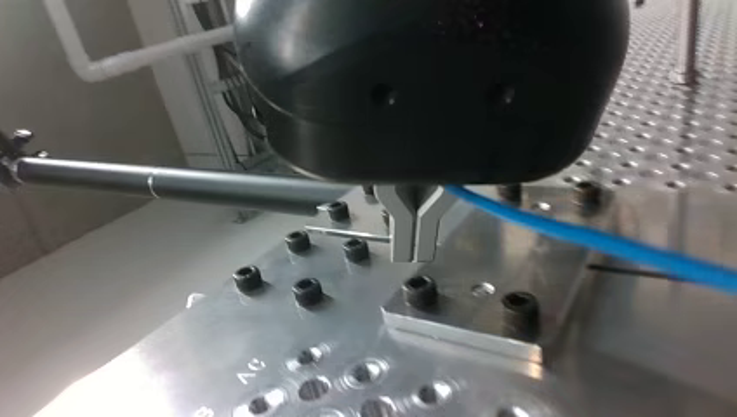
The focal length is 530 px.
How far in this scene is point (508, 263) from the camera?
17.2cm

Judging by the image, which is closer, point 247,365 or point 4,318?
point 247,365

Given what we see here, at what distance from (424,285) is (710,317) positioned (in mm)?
76

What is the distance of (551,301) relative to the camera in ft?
0.490

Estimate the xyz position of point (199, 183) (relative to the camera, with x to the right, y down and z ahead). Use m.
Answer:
(-0.143, -0.034, 0.429)

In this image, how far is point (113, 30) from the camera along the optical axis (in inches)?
89.04

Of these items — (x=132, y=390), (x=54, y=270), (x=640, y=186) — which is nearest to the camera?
(x=132, y=390)

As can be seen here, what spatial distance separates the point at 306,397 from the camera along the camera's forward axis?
138 mm

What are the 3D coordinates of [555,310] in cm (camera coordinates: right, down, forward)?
(5.0, 2.3, 14.6)

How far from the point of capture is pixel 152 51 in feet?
5.192

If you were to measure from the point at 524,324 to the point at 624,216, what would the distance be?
82 mm

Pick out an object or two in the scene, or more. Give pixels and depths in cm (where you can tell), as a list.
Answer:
- cable [600,245]
- dark rod [174,185]: 44.3 cm
- aluminium plate [287,346]: 15.9 cm

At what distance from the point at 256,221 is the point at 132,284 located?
1.632 feet

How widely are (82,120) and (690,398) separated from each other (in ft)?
8.199

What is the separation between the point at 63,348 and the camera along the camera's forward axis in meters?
1.479

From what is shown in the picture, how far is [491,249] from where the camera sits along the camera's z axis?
0.182 m

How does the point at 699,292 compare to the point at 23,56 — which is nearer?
the point at 699,292

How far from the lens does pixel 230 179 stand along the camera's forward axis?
0.413 m
